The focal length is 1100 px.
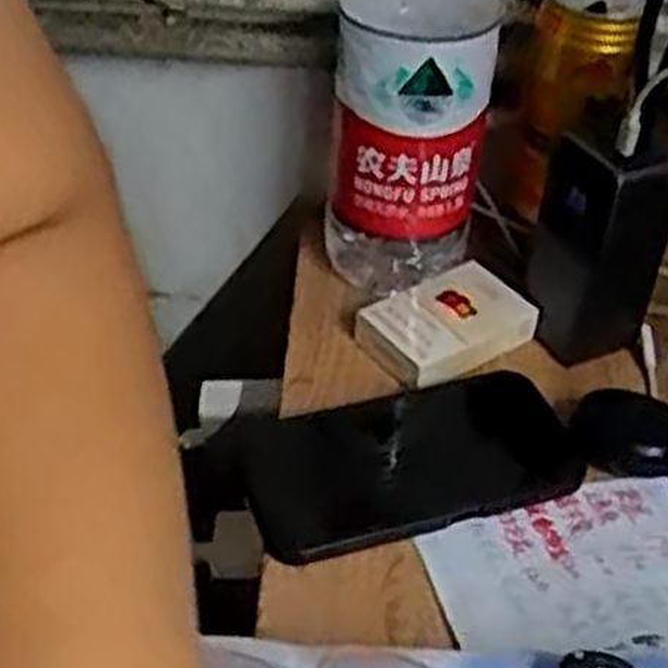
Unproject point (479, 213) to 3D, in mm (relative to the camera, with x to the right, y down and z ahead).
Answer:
(89, -74, 675)

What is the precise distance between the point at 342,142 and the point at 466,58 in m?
0.087

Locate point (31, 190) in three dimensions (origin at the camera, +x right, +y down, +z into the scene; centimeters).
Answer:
(-8.8, -4.2, 31.7)

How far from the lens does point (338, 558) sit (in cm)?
51.8

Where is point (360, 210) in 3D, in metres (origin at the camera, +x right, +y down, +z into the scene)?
(0.015, -0.071, 0.632)

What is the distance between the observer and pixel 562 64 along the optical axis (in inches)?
23.85

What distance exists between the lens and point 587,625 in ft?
1.621

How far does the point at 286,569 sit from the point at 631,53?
31.1 cm

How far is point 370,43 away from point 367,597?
0.903 feet

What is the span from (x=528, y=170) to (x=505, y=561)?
0.238 meters

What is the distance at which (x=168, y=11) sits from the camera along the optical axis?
0.643 meters

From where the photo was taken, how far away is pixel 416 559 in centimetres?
52.0

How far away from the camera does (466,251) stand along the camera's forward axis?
68.5 cm

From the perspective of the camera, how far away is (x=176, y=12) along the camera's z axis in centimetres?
64.3

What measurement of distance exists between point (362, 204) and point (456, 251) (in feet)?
0.261

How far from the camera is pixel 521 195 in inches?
25.86

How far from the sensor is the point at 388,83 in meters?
0.570
